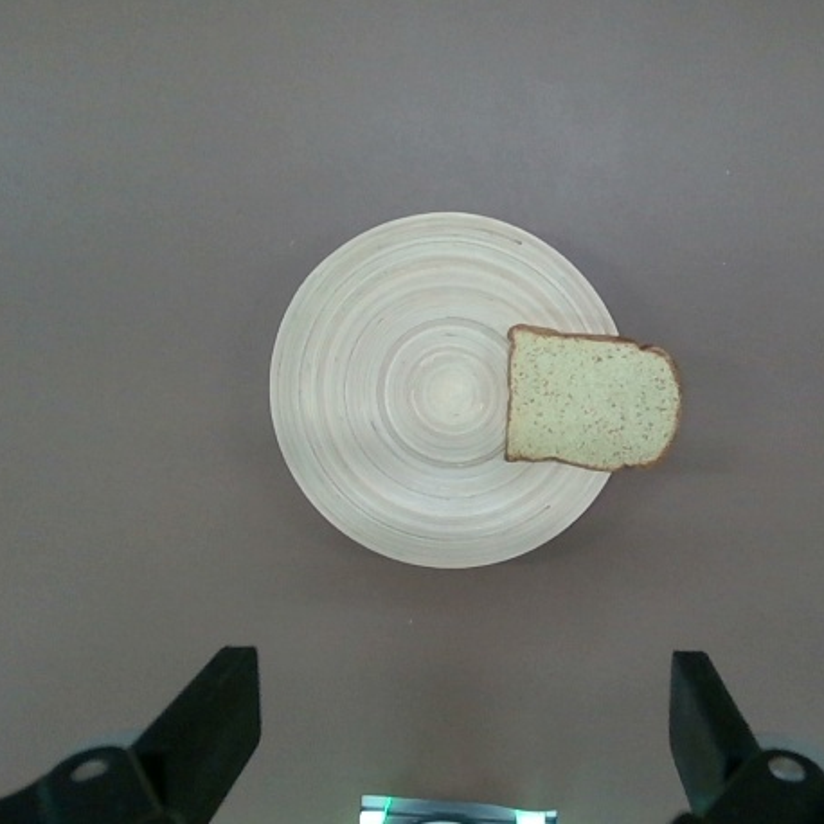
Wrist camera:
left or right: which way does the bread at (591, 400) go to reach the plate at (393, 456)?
left
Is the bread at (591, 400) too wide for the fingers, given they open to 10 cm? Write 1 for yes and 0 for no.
1
